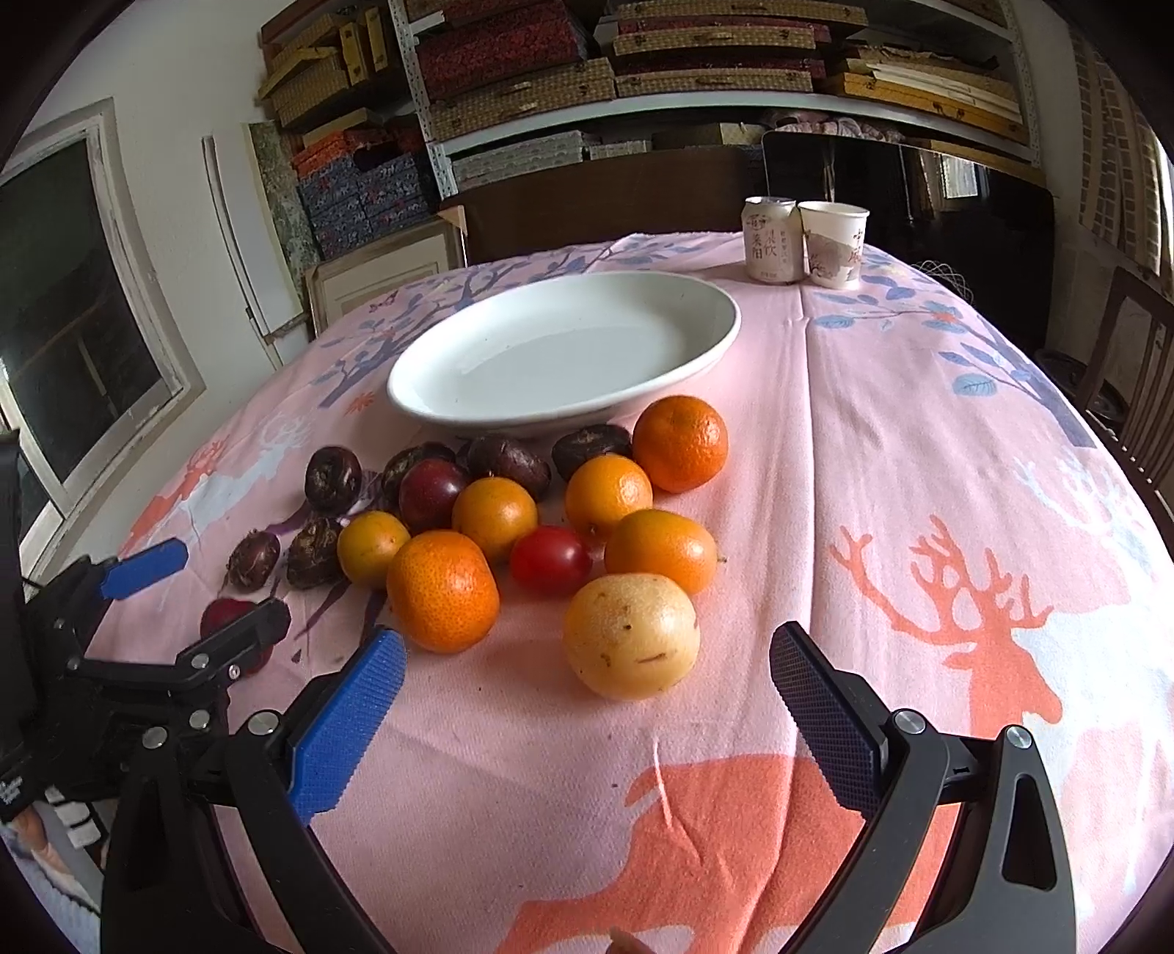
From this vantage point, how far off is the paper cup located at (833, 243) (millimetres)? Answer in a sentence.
Looking through the camera, the paper cup located at (833, 243) is about 336mm away.
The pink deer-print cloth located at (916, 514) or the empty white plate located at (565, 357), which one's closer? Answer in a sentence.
In the comparison between the empty white plate located at (565, 357) and the pink deer-print cloth located at (916, 514), the closer to the camera is the pink deer-print cloth.
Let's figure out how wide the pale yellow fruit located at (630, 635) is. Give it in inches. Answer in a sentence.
From the image, the width of the pale yellow fruit located at (630, 635) is estimated at 1.6in.
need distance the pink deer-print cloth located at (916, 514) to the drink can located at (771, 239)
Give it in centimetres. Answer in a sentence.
Going straight from the pink deer-print cloth located at (916, 514) to the drink can located at (771, 239) covers 33.8cm.
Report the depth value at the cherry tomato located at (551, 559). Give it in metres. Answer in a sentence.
In this image, the depth of the cherry tomato located at (551, 559) is roughly 0.169m.
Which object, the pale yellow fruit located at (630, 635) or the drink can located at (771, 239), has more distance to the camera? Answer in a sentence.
Of the pair the pale yellow fruit located at (630, 635) and the drink can located at (771, 239), the one farther out is the drink can.
